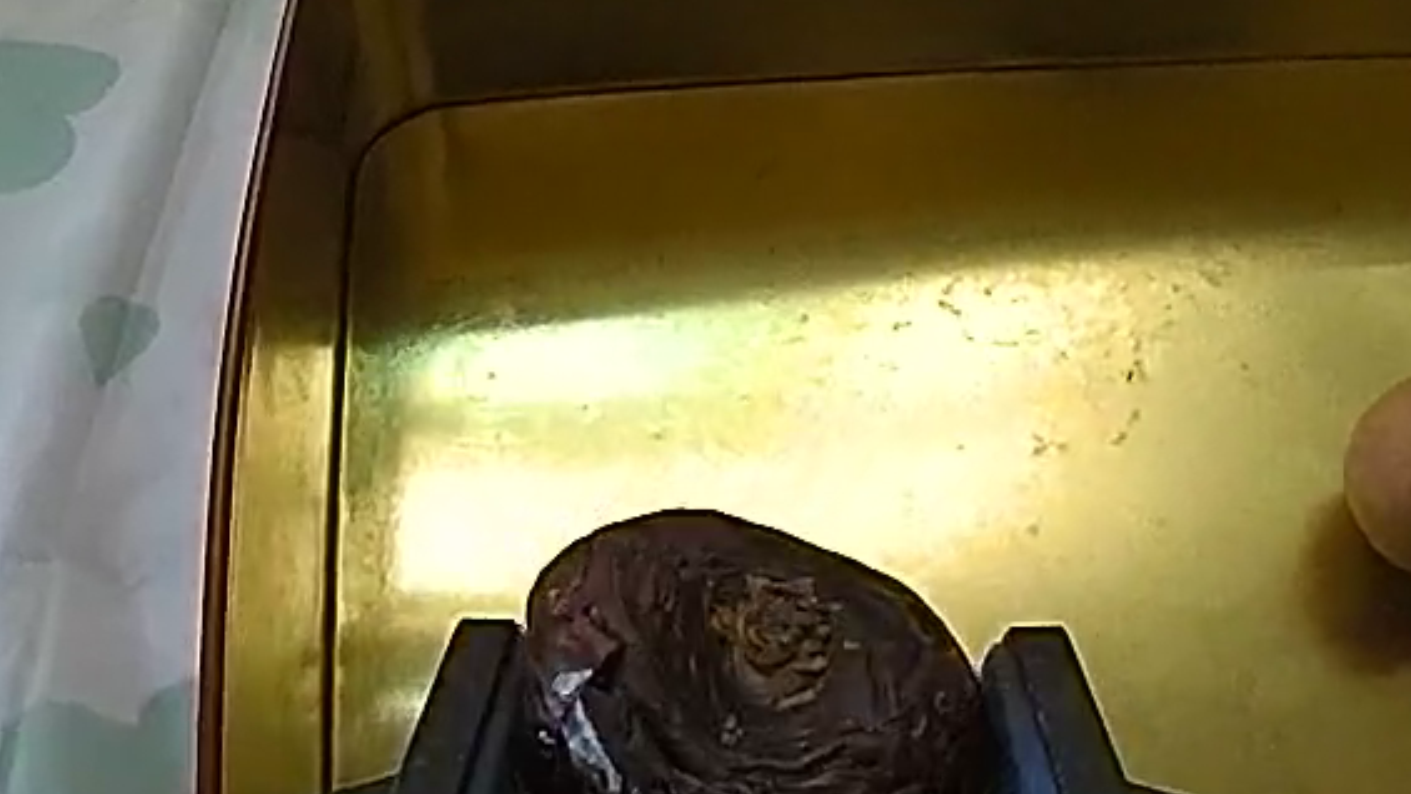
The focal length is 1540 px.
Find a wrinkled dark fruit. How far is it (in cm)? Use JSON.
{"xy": [750, 755], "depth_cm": 9.7}
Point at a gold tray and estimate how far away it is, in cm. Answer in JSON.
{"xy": [960, 191], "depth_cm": 21.5}
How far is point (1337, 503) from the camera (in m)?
0.183
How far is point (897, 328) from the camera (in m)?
0.199
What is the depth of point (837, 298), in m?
0.202
